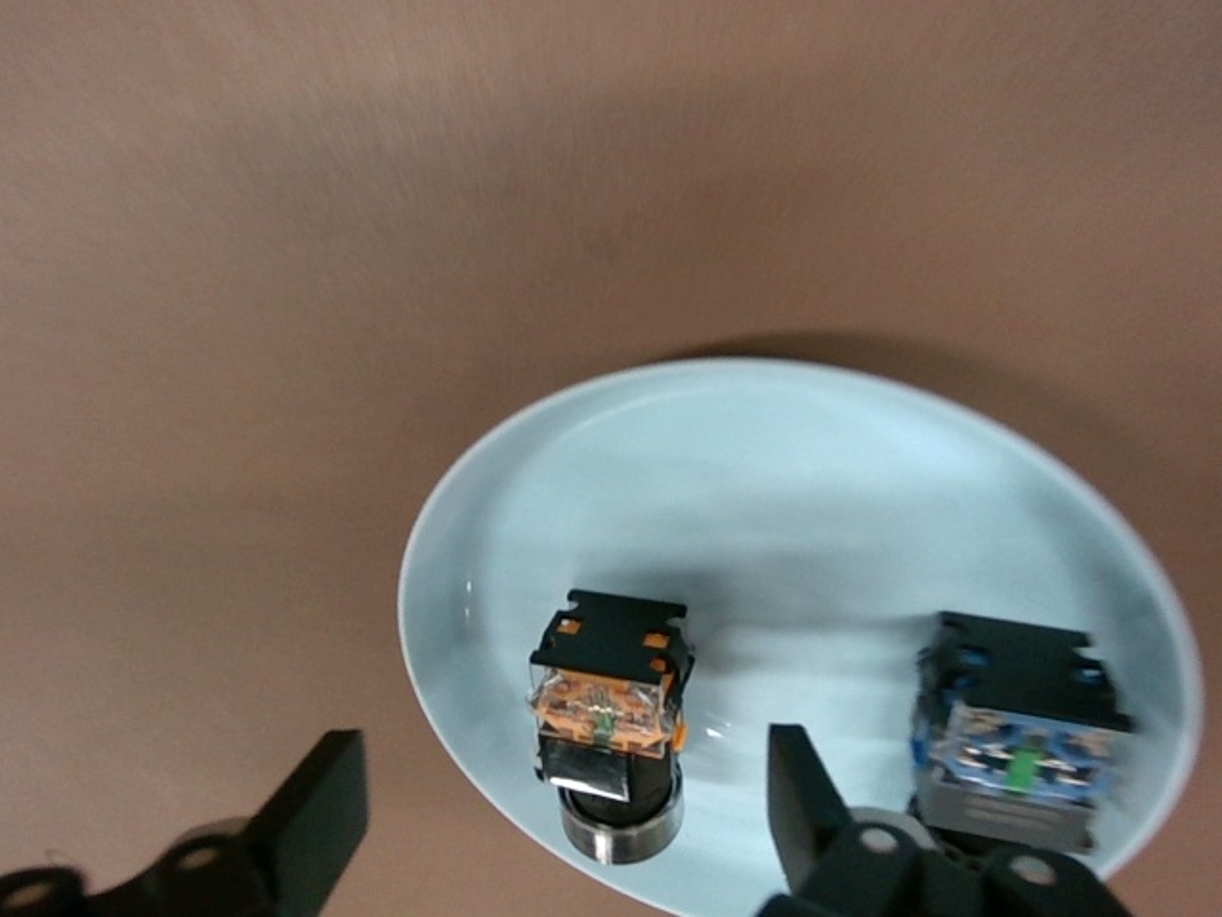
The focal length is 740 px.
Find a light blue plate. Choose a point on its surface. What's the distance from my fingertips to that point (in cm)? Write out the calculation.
Where the fingertips would meet: at (570, 746), depth ≈ 16.4 cm
Light blue plate: at (821, 507), depth ≈ 16.7 cm
Ahead = object depth − fingertip depth = 16.7 − 16.4 = 0.3 cm
Right of the fingertips ≈ 5.7 cm
Down from the fingertips ≈ -5.3 cm
Straight-line distance = √(ahead² + right² + down²) = √(0.3² + 5.7² + (-5.3)²) = 7.8 cm
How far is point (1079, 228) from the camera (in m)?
0.13
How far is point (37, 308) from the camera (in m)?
0.20
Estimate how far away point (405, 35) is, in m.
0.14
